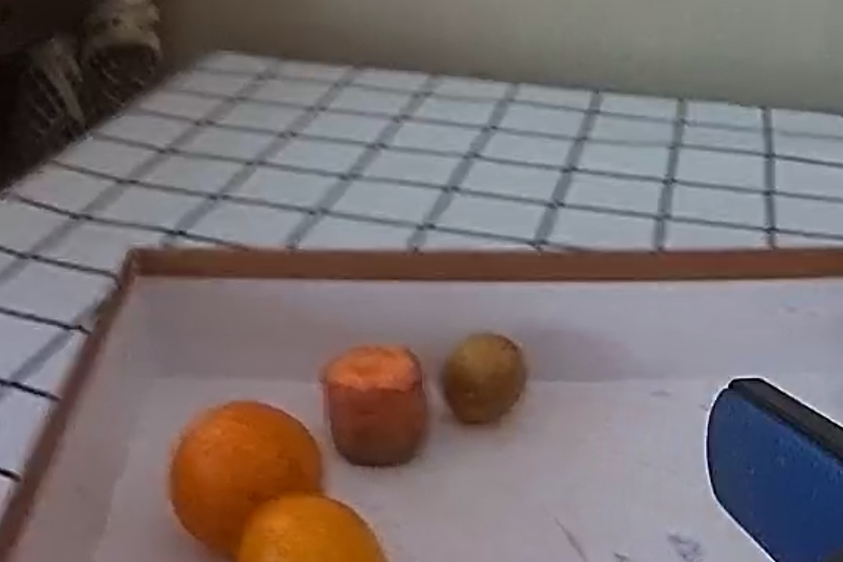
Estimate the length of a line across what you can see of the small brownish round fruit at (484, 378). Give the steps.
Real size ≈ 2.7 cm
Opposite edges: (484, 333), (484, 424)
Size in pixels = 424 - 333 = 91 px
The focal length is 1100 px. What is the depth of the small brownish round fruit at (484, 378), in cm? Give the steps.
Depth = focal length * real size / size in pixels = 1100 * 2.7 / 91 = 32.6 cm
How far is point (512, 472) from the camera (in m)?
0.295
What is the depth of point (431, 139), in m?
0.542
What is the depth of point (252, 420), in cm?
26.2
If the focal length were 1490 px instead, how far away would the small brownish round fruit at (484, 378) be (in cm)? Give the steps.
Depth = focal length * real size / size in pixels = 1490 * 2.7 / 91 = 44.2 cm
